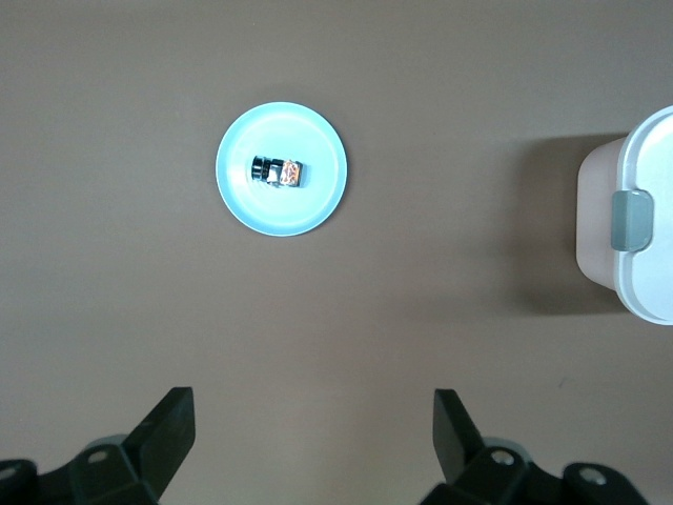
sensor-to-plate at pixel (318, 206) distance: 58.7 cm
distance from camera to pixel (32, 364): 63.7 cm
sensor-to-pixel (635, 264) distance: 43.6 cm
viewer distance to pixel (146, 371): 63.3 cm
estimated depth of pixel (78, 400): 64.3 cm
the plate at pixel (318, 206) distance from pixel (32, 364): 51.7 cm
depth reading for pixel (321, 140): 57.3 cm
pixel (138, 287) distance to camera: 61.6 cm
